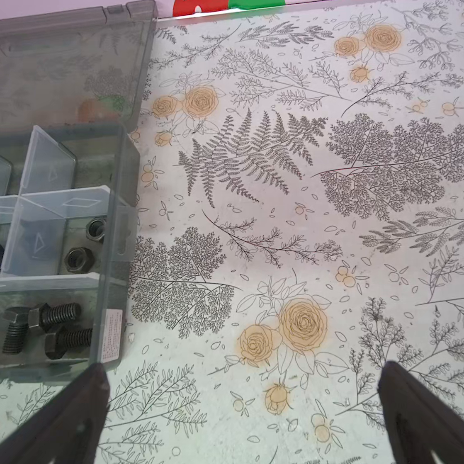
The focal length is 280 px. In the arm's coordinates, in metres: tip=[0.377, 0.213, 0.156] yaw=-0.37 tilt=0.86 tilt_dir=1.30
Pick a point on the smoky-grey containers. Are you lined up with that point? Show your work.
Smoky-grey containers: at (109, 280)
Where the gripper would land if lowered vertically: (260, 357)
Offset right in the image ≈ -0.108 m
Offset up in the image ≈ 0.050 m
Image right, in the arm's axes = (cos(yaw), sin(yaw)) = (cos(-0.37), sin(-0.37)) = (0.932, -0.362)
Image up, in the arm's axes = (-sin(yaw), cos(yaw)) = (0.362, 0.932)
Move = offset right * image right + offset up * image up = -0.108 * (0.932, -0.362) + 0.050 * (0.362, 0.932) = (-0.083, 0.086) m
Target = tip + move = (0.377, 0.213) + (-0.083, 0.086) = (0.294, 0.299) m
Distance to move = sqrt((-0.083)^2 + 0.086^2) = 0.120 m
Lined up (within 0.02 m)? 0.120 >= 0.02, so no
